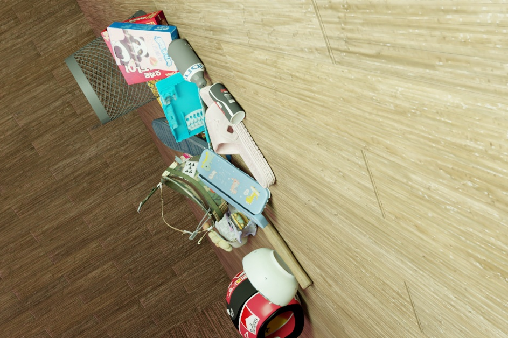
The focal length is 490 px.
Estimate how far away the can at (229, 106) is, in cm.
88.9
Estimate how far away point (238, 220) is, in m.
1.206
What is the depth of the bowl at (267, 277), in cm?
119.5
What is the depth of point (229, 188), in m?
1.083
